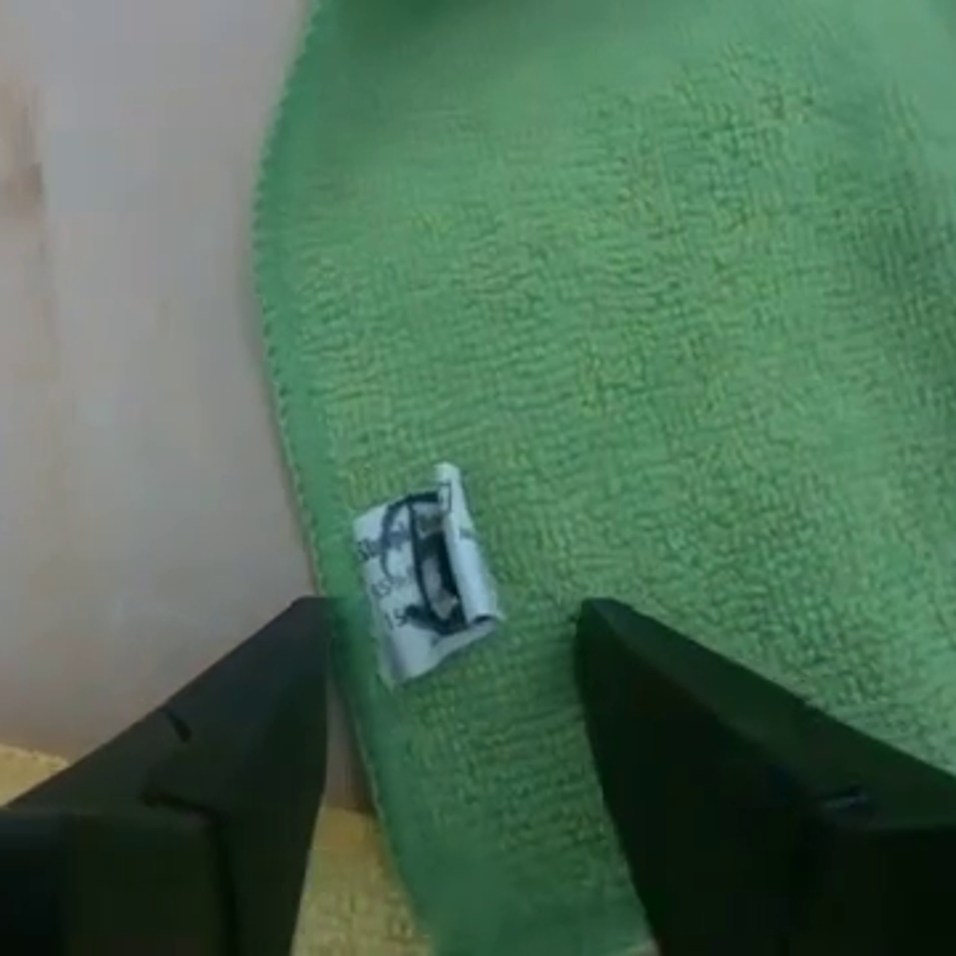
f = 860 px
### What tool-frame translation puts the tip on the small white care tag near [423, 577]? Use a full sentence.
Getting the fingertips onto the small white care tag near [423, 577] requires moving 0.3 cm left, 0.6 cm up and 0.2 cm forward.

